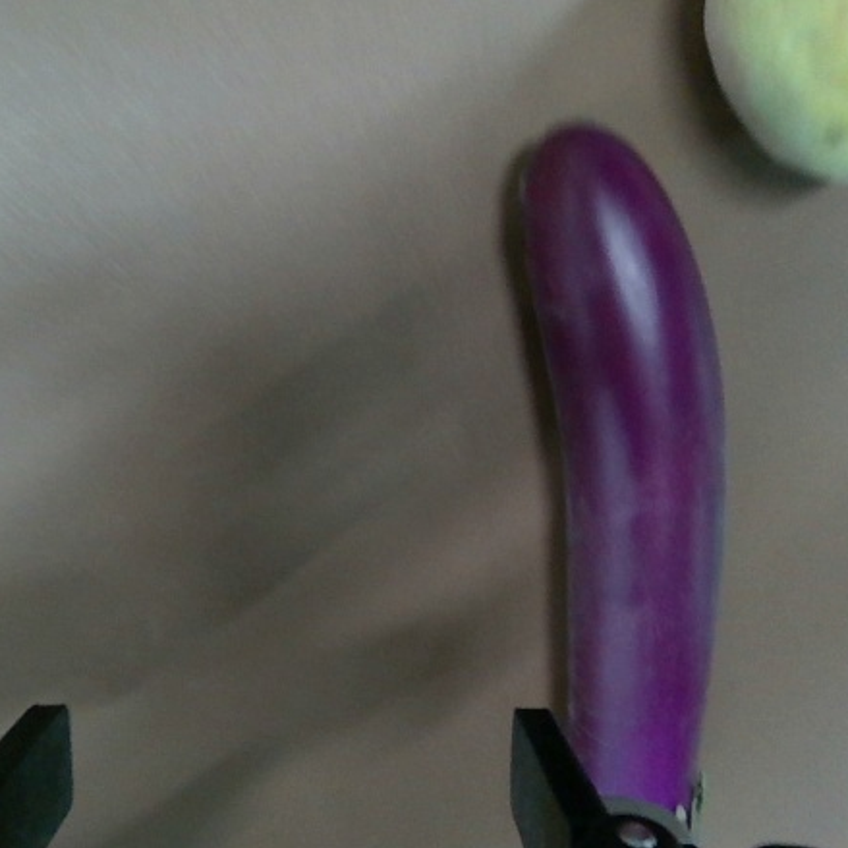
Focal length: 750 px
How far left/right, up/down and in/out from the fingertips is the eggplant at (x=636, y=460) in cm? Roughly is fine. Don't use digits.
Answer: eight centimetres right, six centimetres up, two centimetres forward
